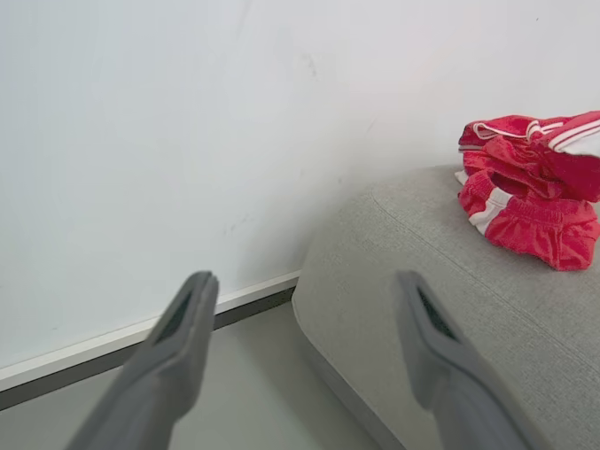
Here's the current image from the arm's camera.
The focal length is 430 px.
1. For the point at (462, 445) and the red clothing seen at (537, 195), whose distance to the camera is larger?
the red clothing seen at (537, 195)
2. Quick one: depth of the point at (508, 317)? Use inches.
roughly 16.6 in
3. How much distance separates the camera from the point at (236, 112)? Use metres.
roughly 0.516 m
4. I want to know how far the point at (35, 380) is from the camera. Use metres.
roughly 0.527 m
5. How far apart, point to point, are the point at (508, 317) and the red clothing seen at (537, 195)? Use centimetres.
roughly 13.6 cm
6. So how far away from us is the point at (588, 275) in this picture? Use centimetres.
roughly 45.1 cm
